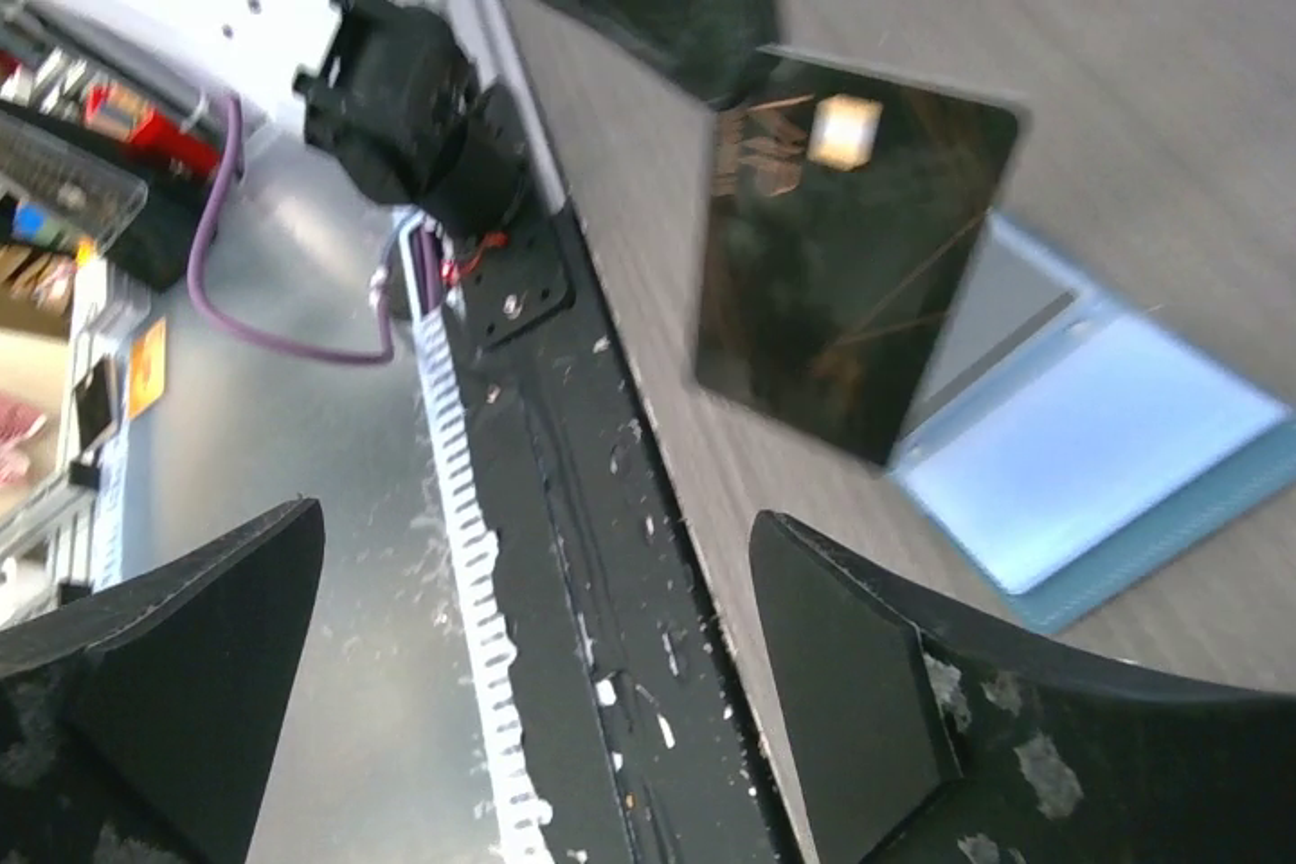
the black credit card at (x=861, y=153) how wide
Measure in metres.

0.049 m

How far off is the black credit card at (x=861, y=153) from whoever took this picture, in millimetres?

132 mm

